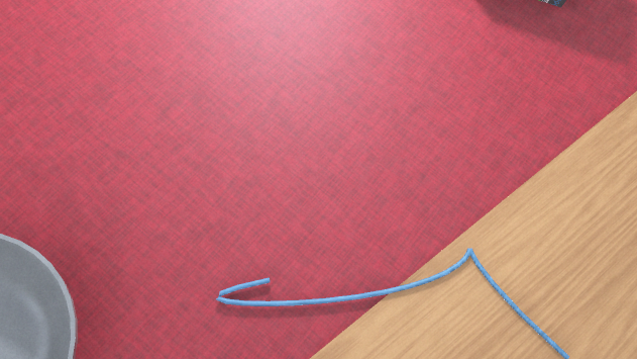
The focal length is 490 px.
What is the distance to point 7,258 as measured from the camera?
1.218 feet

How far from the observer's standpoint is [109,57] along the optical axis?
0.456m

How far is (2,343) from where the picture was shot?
37.0cm

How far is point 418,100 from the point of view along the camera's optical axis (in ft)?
1.492

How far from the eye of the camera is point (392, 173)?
0.430 metres

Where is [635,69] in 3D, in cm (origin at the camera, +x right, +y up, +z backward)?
(32.6, 11.3, -47.7)

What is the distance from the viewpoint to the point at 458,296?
0.393 m

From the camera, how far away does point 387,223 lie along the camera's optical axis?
414 millimetres

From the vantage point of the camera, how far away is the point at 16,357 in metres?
0.367

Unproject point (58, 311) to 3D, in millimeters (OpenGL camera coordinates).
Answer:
(-188, -96, -368)

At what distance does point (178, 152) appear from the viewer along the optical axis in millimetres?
429
